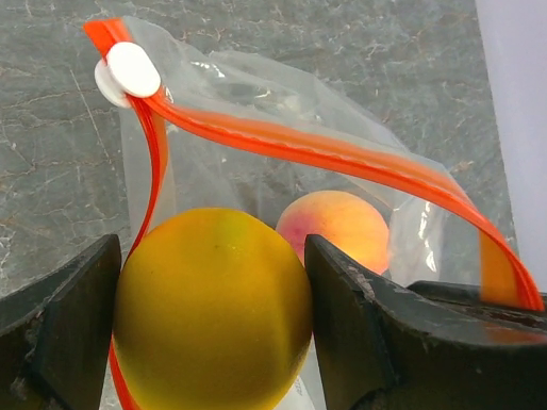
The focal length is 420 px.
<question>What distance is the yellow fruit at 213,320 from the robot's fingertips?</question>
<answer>41 mm</answer>
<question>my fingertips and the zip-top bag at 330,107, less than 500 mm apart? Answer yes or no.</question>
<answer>Yes</answer>
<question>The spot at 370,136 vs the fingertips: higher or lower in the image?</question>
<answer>Higher</answer>
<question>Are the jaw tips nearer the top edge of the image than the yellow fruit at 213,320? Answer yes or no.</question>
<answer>Yes</answer>
